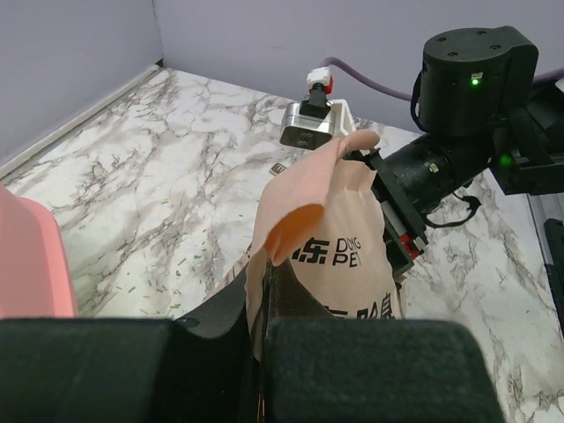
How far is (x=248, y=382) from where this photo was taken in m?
0.065

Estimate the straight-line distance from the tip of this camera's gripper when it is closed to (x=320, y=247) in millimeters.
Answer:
24

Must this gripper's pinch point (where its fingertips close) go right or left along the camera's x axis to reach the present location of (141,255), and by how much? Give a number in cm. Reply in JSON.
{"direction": "left", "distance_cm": 15.8}

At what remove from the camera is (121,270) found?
37.9 centimetres

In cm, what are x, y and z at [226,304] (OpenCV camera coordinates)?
(-1.5, 2.2, 8.8)

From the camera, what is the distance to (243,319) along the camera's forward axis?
78 mm

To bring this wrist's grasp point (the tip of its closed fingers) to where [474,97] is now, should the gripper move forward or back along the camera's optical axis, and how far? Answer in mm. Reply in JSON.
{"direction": "forward", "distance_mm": 90}

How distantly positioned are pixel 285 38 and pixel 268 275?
64.5 cm

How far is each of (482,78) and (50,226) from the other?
36.6 cm

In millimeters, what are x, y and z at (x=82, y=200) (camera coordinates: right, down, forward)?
(-262, -20, 443)

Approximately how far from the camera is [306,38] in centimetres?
63.6

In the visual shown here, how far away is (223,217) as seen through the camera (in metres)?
0.450

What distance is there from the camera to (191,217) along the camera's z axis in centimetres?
44.3

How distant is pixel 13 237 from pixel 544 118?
40.4 centimetres

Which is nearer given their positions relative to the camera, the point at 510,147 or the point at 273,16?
the point at 510,147

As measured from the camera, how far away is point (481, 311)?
39.3 cm

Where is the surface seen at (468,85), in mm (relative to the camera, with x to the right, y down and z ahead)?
(125, -89, 233)

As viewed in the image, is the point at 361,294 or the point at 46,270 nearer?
the point at 361,294

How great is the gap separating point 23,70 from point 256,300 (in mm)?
565

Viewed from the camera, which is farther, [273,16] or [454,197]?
[273,16]

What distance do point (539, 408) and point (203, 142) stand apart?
0.532 metres

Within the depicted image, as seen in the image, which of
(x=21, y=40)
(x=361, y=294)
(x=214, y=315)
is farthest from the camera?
(x=21, y=40)

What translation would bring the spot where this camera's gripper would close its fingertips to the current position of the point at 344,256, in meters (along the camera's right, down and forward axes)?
(0.035, 0.001, 0.013)

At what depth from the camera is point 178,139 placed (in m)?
0.552

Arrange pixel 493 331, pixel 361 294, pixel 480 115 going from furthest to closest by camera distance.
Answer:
pixel 493 331
pixel 480 115
pixel 361 294

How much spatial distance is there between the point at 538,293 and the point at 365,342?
499 millimetres

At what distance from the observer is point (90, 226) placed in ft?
1.367
